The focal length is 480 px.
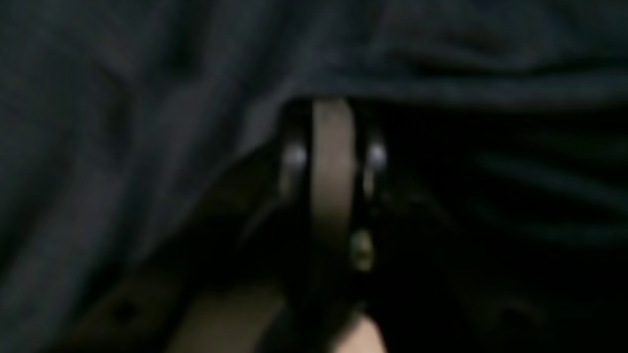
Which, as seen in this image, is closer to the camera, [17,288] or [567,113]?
[567,113]

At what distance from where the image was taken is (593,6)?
0.113m

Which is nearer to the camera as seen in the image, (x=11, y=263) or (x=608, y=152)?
(x=608, y=152)

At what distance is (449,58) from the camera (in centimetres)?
11.6

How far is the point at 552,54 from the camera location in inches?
4.45

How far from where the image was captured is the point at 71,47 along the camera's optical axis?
14.2 cm

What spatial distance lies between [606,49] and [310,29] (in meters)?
0.072

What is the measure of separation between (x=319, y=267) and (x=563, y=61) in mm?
76

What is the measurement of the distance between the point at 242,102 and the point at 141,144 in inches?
1.35

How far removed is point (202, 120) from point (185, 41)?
0.023 meters

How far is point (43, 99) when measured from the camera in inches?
5.78

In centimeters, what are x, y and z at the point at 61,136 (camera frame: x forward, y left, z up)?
(14.8, 7.7, 1.2)

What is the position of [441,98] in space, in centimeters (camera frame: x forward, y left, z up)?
(11.5, -3.1, 1.9)

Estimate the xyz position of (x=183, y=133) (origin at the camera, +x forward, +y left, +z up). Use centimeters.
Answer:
(13.7, 3.7, 1.2)

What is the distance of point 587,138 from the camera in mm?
115

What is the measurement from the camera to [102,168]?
14.6 cm

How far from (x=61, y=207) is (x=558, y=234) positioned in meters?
0.143

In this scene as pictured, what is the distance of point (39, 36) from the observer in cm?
14.3

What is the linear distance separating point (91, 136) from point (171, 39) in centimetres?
3.9

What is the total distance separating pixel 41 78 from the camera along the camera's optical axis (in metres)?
0.146

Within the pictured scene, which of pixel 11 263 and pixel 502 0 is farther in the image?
pixel 11 263
